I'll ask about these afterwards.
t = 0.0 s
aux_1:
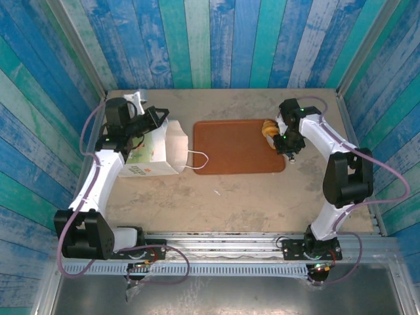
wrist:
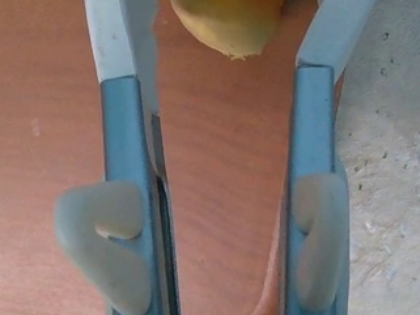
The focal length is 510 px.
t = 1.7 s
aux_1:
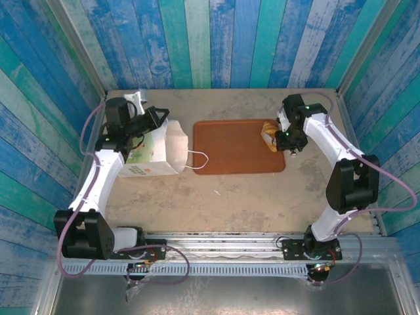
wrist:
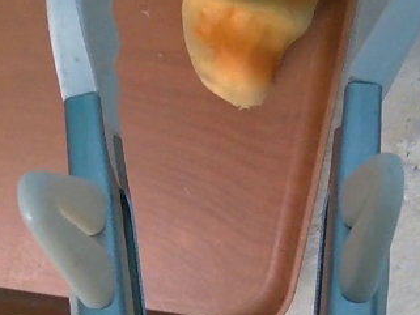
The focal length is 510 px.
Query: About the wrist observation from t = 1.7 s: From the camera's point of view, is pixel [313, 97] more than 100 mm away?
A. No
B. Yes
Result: B.
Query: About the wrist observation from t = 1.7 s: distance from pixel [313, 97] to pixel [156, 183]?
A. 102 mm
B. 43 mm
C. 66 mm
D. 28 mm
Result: C.
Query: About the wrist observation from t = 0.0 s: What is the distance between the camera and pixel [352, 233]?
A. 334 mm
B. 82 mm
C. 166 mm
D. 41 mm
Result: C.
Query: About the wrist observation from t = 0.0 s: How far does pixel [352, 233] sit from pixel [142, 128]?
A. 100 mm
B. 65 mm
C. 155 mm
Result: A.
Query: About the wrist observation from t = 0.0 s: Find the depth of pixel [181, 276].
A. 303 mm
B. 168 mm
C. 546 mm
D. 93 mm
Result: B.
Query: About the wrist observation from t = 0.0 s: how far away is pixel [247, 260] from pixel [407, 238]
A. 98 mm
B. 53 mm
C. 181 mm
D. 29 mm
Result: B.
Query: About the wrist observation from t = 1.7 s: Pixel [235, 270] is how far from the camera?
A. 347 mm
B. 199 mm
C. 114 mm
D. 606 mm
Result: B.
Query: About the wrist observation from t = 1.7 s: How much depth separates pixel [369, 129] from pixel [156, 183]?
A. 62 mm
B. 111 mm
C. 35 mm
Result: B.
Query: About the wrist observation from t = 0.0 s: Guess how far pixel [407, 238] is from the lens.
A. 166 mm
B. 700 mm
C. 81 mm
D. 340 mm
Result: A.
